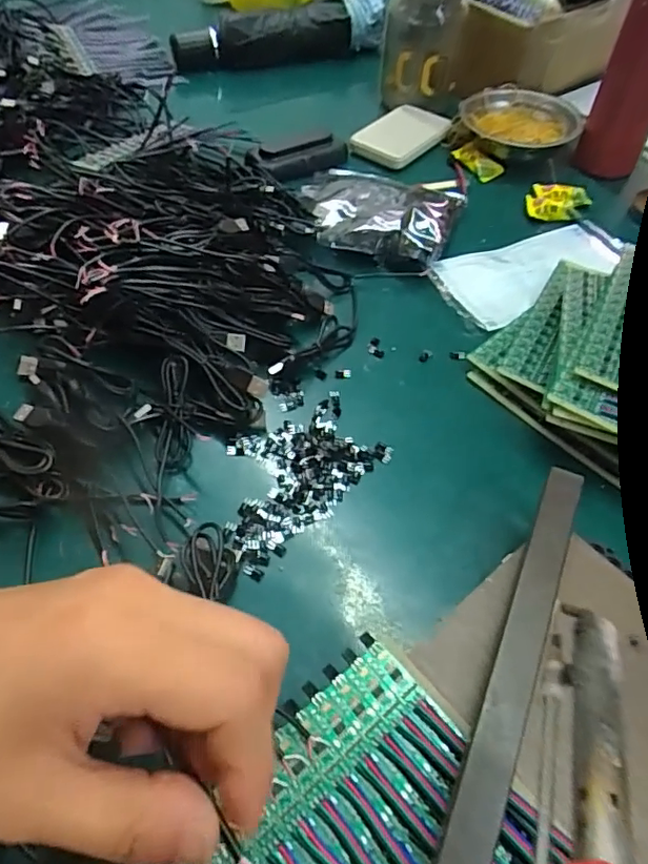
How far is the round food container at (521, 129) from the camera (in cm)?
63.1
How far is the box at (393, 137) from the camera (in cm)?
64.3
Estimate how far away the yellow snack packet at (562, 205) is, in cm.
57.4
